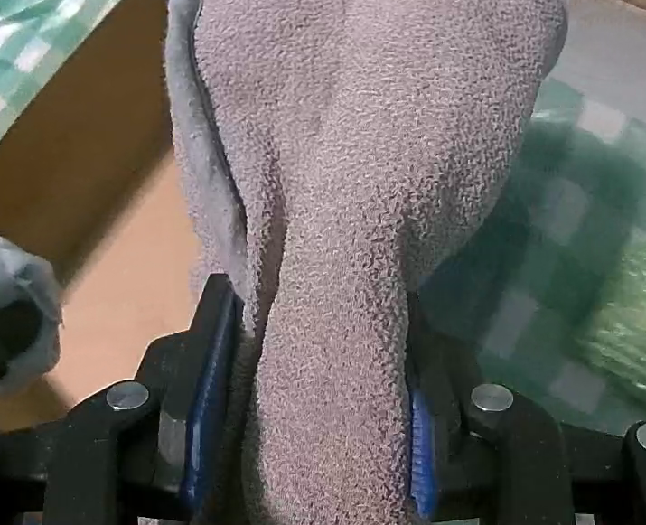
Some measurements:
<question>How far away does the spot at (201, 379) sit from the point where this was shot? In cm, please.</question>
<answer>~8.6 centimetres</answer>
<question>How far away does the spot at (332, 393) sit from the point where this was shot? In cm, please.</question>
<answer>~8.9 centimetres</answer>
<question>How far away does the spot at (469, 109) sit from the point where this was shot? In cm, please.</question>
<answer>~10.3 centimetres</answer>
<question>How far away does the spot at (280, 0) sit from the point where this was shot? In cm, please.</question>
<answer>~11.8 centimetres</answer>
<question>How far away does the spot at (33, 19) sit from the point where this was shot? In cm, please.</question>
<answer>~45.9 centimetres</answer>
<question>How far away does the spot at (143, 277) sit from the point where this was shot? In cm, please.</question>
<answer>~35.3 centimetres</answer>
